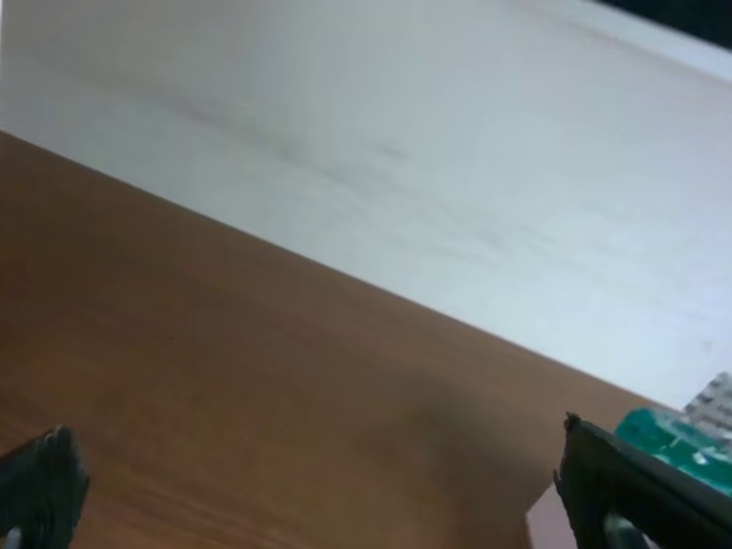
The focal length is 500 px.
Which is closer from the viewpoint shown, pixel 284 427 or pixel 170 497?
pixel 170 497

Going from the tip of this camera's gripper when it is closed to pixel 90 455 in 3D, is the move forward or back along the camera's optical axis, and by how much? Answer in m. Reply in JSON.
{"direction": "forward", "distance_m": 0.198}

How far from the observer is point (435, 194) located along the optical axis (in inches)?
23.92

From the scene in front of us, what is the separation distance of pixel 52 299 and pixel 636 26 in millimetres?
612

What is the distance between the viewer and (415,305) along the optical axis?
0.653 meters

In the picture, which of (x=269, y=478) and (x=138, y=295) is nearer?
(x=269, y=478)

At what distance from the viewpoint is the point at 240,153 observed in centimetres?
61.5

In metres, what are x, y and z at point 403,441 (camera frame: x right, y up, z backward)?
(0.030, -0.140, -0.419)

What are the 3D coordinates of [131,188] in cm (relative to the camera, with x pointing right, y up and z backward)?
(-31.3, 11.5, -63.7)

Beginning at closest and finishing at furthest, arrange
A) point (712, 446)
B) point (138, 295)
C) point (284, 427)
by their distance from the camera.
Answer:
point (712, 446), point (284, 427), point (138, 295)

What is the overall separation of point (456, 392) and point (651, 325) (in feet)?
0.966

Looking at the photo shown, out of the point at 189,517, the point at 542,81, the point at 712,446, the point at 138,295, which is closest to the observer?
the point at 189,517

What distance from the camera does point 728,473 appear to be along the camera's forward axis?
1.030 ft

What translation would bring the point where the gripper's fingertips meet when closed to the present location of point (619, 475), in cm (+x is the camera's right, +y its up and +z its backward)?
(4.8, 0.2, 1.5)

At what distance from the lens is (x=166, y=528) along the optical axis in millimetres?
274

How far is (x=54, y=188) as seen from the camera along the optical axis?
1.833 feet

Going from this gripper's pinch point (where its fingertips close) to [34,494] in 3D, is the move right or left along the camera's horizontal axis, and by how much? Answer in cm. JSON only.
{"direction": "left", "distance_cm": 4.5}

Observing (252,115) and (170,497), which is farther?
(252,115)

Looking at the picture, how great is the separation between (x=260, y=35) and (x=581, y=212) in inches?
16.71

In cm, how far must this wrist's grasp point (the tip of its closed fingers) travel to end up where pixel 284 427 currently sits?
30.1

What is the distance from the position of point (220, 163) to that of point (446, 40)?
306 mm

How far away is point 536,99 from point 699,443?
1.237 ft

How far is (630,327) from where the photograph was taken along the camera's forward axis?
643mm

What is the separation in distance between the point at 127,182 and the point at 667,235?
2.217 ft

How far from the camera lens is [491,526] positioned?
1.234 feet

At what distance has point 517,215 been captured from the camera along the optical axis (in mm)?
606

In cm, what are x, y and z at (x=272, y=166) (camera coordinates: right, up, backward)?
(-11.9, 13.6, -61.8)
